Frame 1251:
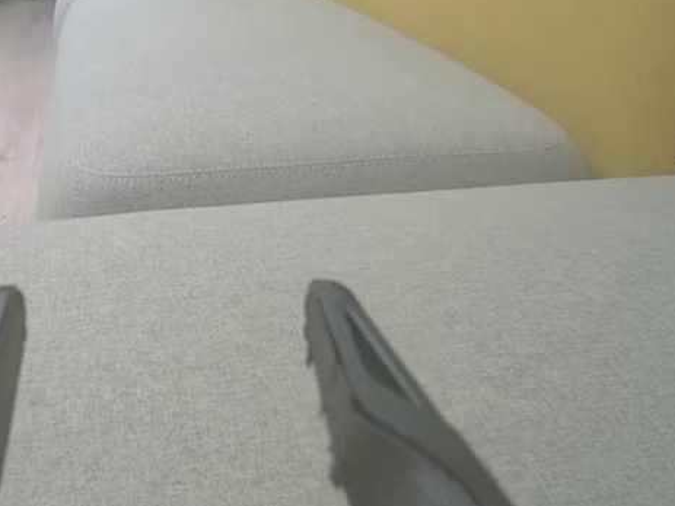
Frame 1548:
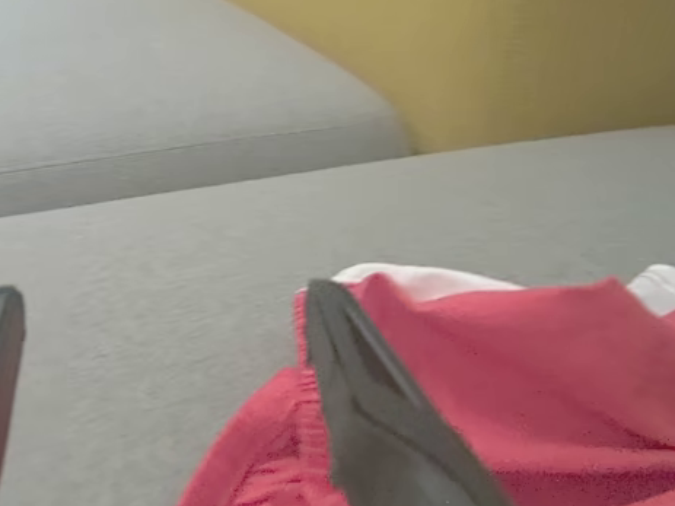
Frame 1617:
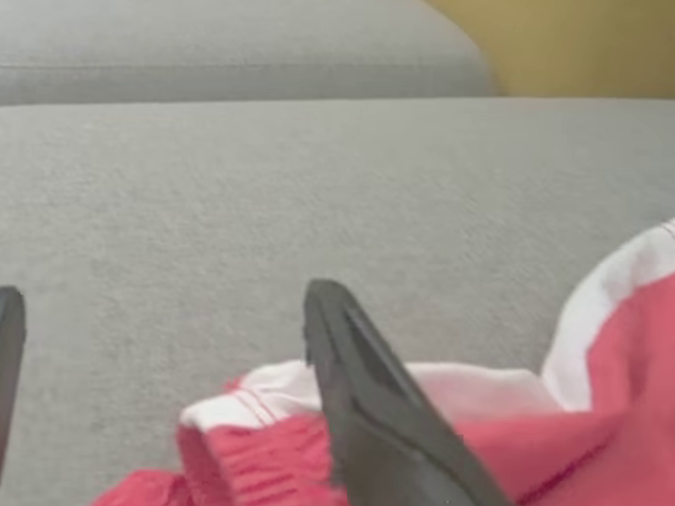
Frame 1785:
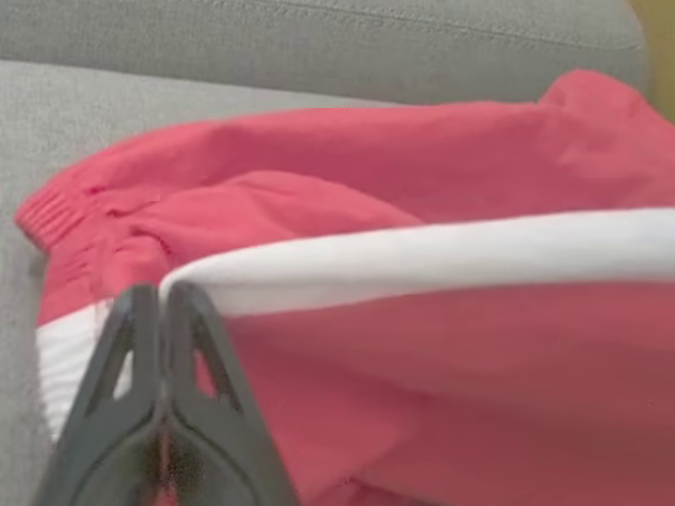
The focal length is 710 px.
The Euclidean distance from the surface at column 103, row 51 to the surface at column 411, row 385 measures 0.329 meters.
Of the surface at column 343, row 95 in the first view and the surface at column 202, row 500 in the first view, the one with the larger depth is the surface at column 343, row 95 in the first view.
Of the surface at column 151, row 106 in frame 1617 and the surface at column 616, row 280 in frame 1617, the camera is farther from the surface at column 151, row 106 in frame 1617.
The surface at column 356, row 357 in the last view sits 0.123 meters from the camera.
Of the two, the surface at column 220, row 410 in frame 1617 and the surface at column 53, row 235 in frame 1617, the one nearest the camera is the surface at column 220, row 410 in frame 1617.
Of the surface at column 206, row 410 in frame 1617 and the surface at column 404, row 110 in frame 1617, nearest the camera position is the surface at column 206, row 410 in frame 1617.
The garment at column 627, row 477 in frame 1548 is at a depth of 0.268 meters.
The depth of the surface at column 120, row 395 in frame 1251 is 0.308 meters.
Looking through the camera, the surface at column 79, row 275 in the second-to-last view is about 0.274 meters away.
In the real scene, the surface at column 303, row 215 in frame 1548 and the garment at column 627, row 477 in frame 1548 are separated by 0.241 meters, point to point.
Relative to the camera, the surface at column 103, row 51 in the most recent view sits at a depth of 0.390 meters.
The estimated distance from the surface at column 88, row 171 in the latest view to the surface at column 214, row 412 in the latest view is 0.120 meters.
